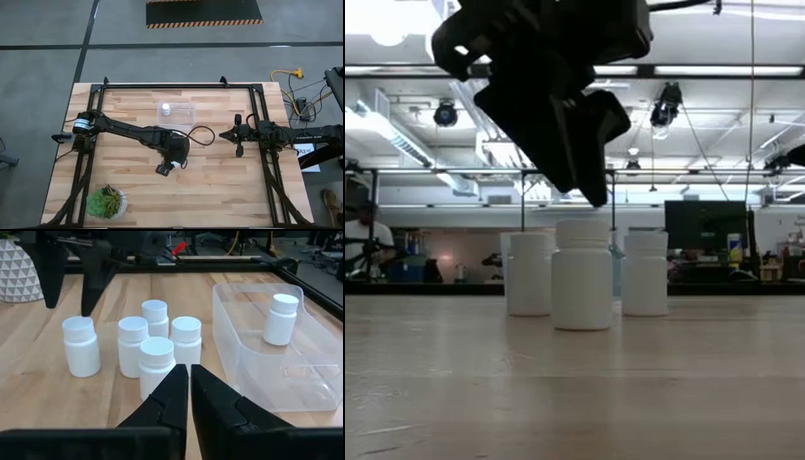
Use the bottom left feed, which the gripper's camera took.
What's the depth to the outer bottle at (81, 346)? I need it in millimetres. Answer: Roughly 304 mm
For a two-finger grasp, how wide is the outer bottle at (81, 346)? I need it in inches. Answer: Roughly 1.6 in
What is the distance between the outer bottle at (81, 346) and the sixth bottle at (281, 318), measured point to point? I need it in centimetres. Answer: Roughly 27.5 cm
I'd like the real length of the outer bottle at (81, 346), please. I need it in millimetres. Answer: Roughly 78 mm
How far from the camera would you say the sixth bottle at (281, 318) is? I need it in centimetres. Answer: Roughly 36.5 cm
